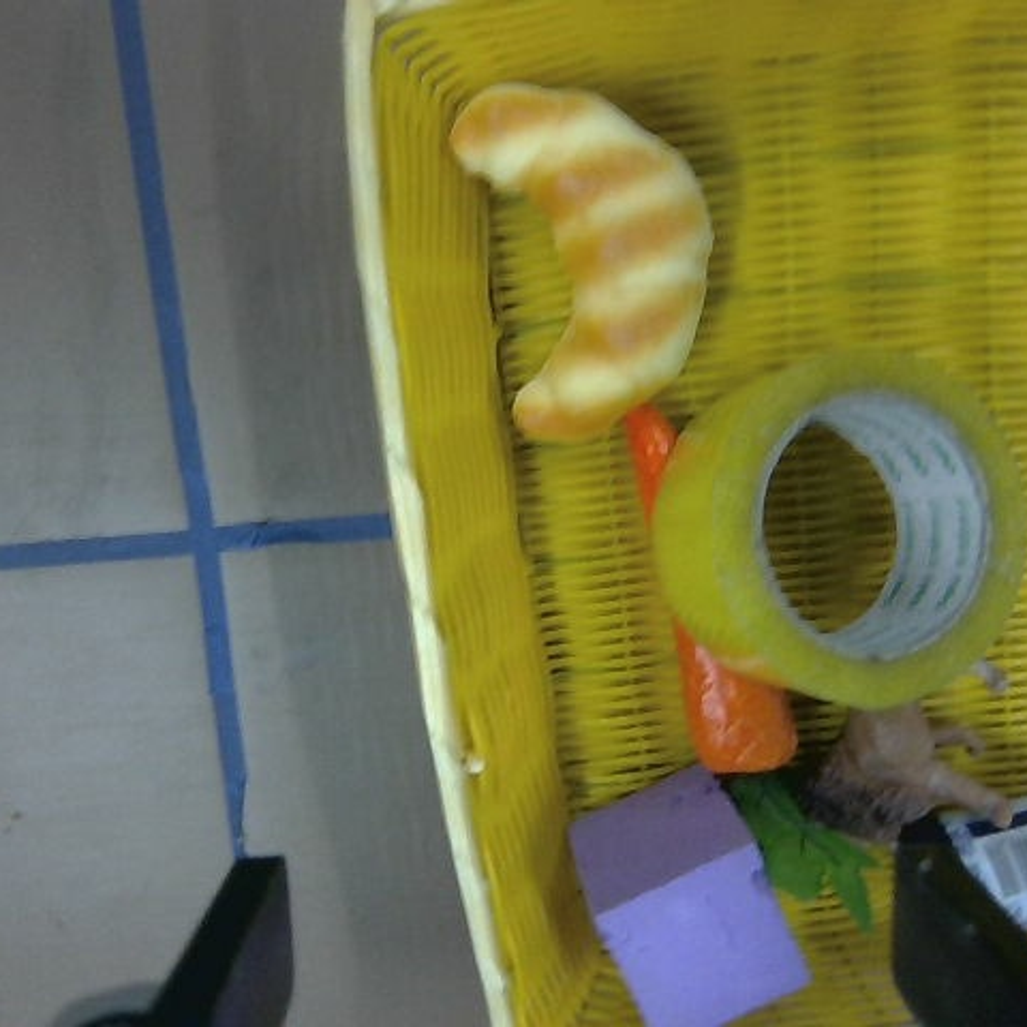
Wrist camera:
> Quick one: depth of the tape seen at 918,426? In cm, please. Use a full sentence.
The tape seen at 918,426 lies at roughly 31.5 centimeters from the camera.
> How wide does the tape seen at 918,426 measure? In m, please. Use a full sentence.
From the image, the width of the tape seen at 918,426 is estimated at 0.115 meters.
